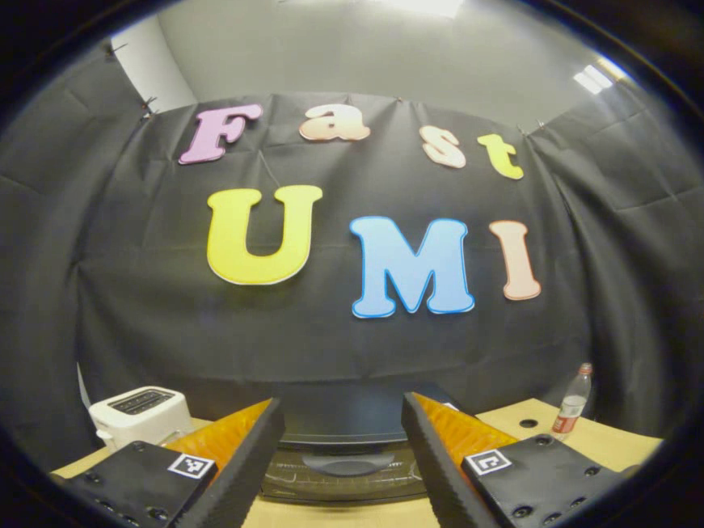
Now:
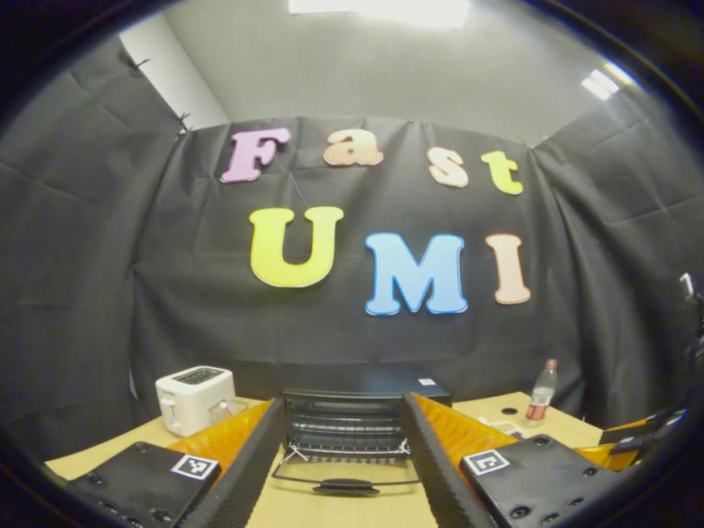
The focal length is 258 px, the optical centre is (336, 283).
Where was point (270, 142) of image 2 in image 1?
[239, 119]
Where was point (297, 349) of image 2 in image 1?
[267, 364]
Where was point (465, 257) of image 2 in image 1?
[469, 246]
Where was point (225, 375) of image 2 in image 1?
[176, 400]
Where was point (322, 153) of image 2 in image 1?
[299, 128]
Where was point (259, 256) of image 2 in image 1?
[218, 247]
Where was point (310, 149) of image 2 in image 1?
[285, 124]
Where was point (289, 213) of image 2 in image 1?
[256, 194]
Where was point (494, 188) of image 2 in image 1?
[493, 172]
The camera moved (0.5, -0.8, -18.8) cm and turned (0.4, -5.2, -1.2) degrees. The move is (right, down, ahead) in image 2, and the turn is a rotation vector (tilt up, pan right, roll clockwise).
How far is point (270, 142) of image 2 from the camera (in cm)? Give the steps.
Same point in image 1: (239, 119)
Lens distortion: too large to triangulate
Depth ≈ 104.8 cm
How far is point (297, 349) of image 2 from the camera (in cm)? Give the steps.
Same point in image 1: (267, 364)
Lens distortion: too large to triangulate
Depth ≈ 83.8 cm
